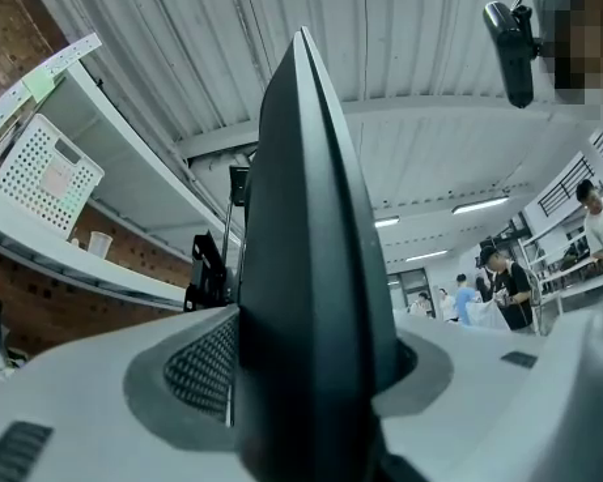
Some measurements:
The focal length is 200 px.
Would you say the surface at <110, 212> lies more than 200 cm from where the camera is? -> no
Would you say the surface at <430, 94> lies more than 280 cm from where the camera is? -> no
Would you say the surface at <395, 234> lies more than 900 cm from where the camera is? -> no
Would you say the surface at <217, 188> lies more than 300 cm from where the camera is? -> no
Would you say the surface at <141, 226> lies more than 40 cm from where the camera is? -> yes
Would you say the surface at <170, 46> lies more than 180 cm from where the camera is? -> no
